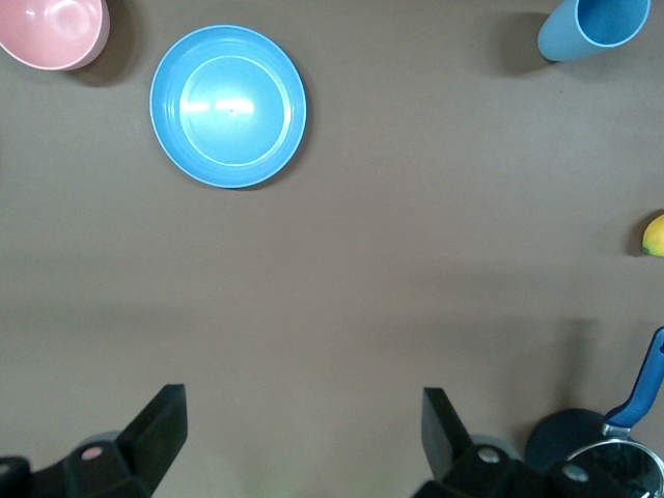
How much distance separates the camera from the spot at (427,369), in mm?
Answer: 608 mm
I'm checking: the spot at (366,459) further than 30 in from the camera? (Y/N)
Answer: N
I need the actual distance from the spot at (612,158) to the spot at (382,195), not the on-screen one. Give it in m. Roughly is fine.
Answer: 0.32 m
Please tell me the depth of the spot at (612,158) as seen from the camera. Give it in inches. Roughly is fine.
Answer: 22 in
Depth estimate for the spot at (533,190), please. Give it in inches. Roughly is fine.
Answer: 22 in
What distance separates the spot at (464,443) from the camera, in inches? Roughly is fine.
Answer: 4 in
